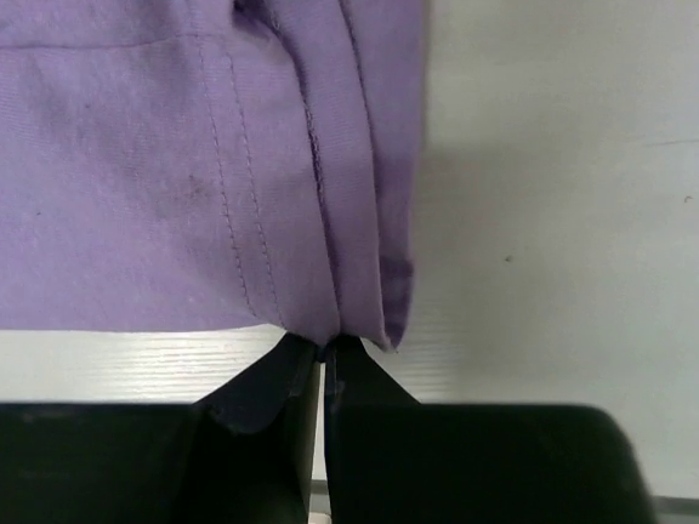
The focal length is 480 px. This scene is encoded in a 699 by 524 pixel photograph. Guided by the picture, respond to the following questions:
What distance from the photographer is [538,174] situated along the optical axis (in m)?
0.108

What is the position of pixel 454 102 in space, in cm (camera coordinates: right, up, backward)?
(2.2, 3.3, -10.0)

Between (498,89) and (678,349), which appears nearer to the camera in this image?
(498,89)

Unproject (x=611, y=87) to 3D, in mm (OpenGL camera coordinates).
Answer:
(51, 34, -94)

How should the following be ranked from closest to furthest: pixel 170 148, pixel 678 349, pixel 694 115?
pixel 694 115 → pixel 170 148 → pixel 678 349

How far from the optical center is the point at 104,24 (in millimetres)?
102

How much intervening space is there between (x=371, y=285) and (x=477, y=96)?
56 mm

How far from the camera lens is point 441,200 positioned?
116mm

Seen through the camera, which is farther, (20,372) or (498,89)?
(20,372)

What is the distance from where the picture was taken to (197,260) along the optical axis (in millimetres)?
132

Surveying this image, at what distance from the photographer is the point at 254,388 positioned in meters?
0.087

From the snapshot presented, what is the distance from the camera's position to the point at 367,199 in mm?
117

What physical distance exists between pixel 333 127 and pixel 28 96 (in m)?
0.075

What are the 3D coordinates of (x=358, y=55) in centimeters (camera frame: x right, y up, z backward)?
(0.2, 4.2, -9.7)

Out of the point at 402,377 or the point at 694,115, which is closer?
the point at 694,115

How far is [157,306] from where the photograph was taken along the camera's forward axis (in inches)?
5.69

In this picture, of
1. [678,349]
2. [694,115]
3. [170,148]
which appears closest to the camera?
[694,115]

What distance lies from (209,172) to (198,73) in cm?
2.4

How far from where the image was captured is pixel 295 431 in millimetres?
86

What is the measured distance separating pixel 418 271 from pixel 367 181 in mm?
32

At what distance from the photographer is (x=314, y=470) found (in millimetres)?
223

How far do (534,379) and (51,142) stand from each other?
6.22 inches
